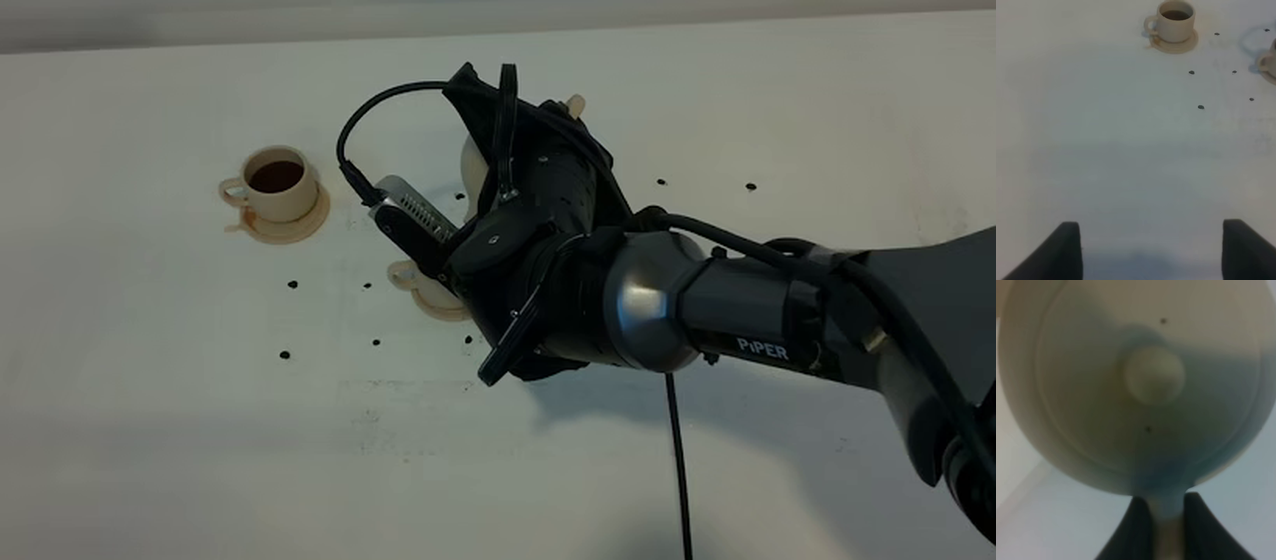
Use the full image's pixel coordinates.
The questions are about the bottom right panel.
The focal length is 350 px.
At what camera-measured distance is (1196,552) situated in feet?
0.29

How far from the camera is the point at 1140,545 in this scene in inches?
3.38

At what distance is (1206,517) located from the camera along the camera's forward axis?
0.10 meters

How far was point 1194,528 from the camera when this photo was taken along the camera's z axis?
3.65 inches

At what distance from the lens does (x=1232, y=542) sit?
0.278ft

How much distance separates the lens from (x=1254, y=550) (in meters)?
0.38
